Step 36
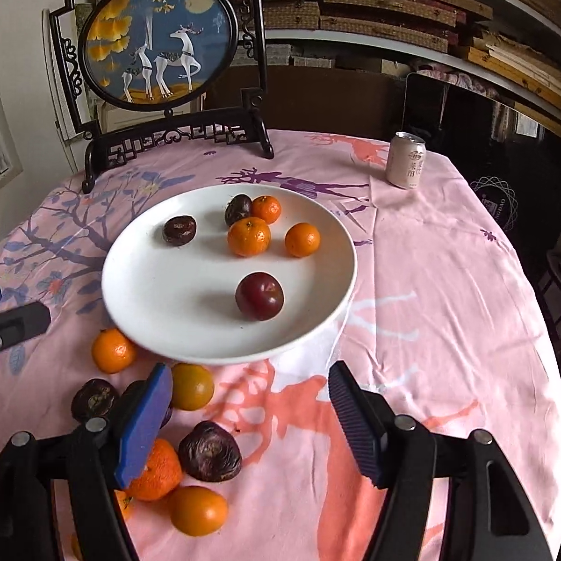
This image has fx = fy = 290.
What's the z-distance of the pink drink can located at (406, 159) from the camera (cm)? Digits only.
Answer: 38.5
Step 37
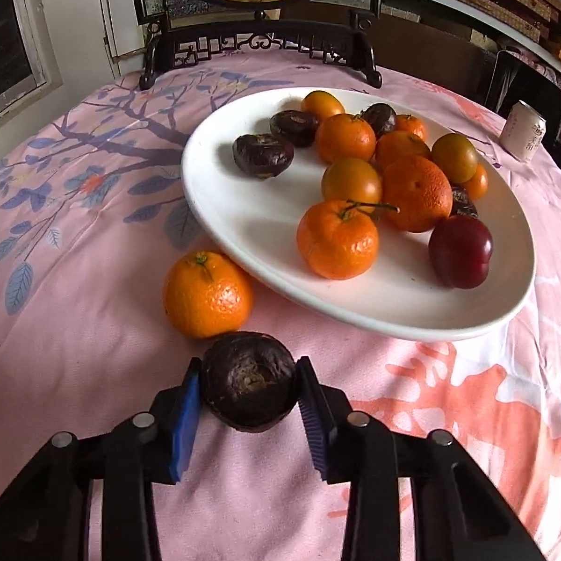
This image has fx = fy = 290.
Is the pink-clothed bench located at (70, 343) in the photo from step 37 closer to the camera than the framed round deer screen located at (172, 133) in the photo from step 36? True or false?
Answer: True.
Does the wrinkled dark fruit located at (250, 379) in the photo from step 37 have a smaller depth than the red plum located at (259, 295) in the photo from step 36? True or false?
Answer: True.
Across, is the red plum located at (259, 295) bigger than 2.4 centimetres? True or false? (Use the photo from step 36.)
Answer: True.
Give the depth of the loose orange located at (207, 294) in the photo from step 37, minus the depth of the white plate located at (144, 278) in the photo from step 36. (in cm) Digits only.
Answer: -18.1
